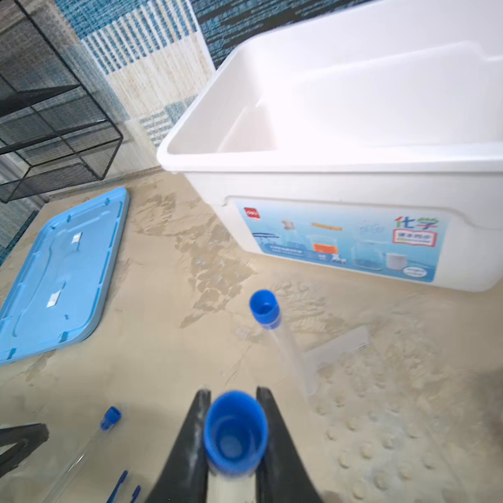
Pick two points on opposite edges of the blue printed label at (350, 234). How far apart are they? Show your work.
Real span ≈ 17.9 cm
Edge pixels: (243, 219), (440, 248)
Span in pixels = sqrt((440 - 243)^2 + (248 - 219)^2) = 199 px
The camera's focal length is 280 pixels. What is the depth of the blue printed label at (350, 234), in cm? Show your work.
Depth = focal length * real span / span in pixels = 280 * 17.9 / 199 = 25.2 cm
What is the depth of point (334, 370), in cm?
27.2
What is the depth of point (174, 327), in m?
0.374
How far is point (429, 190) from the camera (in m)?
0.183
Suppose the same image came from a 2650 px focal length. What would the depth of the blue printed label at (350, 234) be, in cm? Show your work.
Depth = focal length * real span / span in pixels = 2650 * 17.9 / 199 = 238.4 cm
